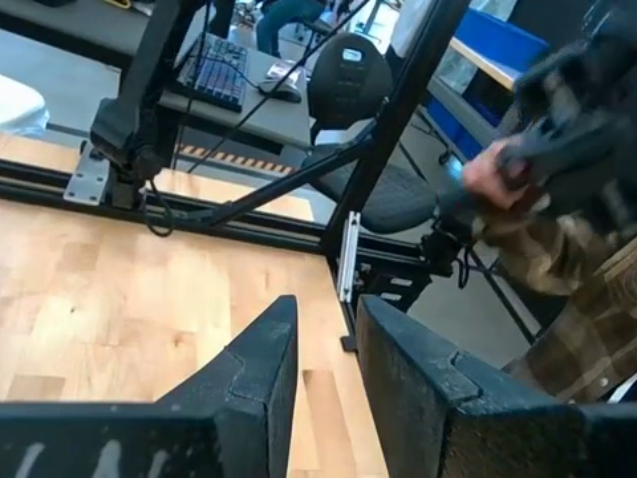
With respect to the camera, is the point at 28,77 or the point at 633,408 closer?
the point at 633,408

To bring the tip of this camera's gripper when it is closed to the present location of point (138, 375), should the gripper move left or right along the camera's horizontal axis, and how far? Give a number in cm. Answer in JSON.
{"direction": "left", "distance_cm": 21.0}

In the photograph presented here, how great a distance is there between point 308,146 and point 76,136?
1.692 m

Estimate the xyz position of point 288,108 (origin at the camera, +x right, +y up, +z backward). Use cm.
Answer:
(-8.0, 34.2, -112.8)

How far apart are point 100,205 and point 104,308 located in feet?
0.632

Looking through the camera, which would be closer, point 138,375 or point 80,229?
point 138,375

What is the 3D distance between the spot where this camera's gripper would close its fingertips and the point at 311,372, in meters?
0.496

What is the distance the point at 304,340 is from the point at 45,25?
0.772m

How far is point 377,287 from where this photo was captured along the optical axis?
0.865 meters

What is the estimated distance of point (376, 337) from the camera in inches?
3.48

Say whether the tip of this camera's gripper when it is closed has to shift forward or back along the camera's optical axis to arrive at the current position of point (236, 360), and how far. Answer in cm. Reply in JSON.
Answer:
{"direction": "back", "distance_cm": 4.0}

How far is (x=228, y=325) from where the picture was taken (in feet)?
1.915

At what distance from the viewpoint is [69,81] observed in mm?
2500

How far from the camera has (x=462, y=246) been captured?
33.69 inches

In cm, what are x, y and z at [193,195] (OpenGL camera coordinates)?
(-22.7, 7.8, -76.6)

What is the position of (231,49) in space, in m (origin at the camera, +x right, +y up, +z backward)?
(-0.258, 0.557, -1.254)

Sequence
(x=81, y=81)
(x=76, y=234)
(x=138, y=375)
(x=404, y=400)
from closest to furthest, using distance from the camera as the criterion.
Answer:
(x=404, y=400) → (x=138, y=375) → (x=76, y=234) → (x=81, y=81)

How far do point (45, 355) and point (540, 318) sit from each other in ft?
7.928

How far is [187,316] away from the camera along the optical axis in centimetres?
56.8

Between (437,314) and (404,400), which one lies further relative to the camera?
(437,314)

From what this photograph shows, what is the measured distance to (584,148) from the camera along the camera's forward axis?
324 millimetres

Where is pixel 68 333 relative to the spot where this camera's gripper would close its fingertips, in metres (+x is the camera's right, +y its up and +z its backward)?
(-0.295, -0.090, -0.370)

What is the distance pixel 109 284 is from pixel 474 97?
3.198 metres

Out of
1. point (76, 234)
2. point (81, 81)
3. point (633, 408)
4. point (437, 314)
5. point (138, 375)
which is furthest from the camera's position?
point (81, 81)

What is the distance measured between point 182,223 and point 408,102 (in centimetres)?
39.4

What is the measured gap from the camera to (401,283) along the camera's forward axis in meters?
0.876

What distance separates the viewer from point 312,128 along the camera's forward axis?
1437 mm
